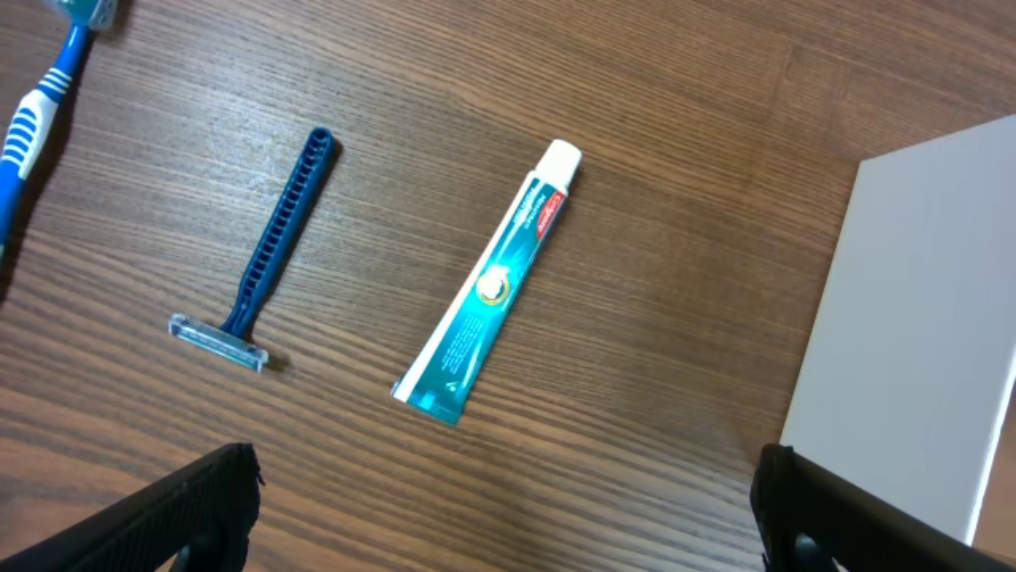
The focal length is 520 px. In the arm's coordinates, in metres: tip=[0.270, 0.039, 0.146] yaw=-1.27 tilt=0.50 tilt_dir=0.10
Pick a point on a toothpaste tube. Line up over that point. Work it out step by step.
Toothpaste tube: pixel (432, 388)
Spot straight below the gripper: (471, 367)
Gap right in the image ≈ -0.018 m
Gap up in the image ≈ -0.010 m
Image right, in the arm's axes = (cos(yaw), sin(yaw)) = (cos(-1.27), sin(-1.27)) = (0.296, -0.955)
Image up, in the arm's axes = (-sin(yaw), cos(yaw)) = (0.955, 0.296)
Move = gap right × image right + gap up × image up = -0.018 × (0.296, -0.955) + (-0.010) × (0.955, 0.296) = (-0.015, 0.014) m
New position = tip + move = (0.270, 0.039) + (-0.015, 0.014) = (0.255, 0.053) m
Distance to move = √((-0.015)² + 0.014²) = 0.021 m
Lined up before the move (within 0.02 m)? 0.021 ≥ 0.02, so no
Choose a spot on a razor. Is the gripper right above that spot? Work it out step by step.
Razor: pixel (224, 340)
Spot straight below the gripper: (471, 367)
Gap right in the image ≈ -0.108 m
Gap up in the image ≈ 0.013 m
Image right, in the arm's axes = (cos(yaw), sin(yaw)) = (cos(-1.27), sin(-1.27)) = (0.296, -0.955)
Image up, in the arm's axes = (-sin(yaw), cos(yaw)) = (0.955, 0.296)
Move = gap right × image right + gap up × image up = -0.108 × (0.296, -0.955) + 0.013 × (0.955, 0.296) = (-0.020, 0.107) m
New position = tip + move = (0.270, 0.039) + (-0.020, 0.107) = (0.250, 0.146) m
Distance to move = √((-0.020)² + 0.107²) = 0.109 m
Lined up (within 0.02 m)? 0.109 ≥ 0.02, so no
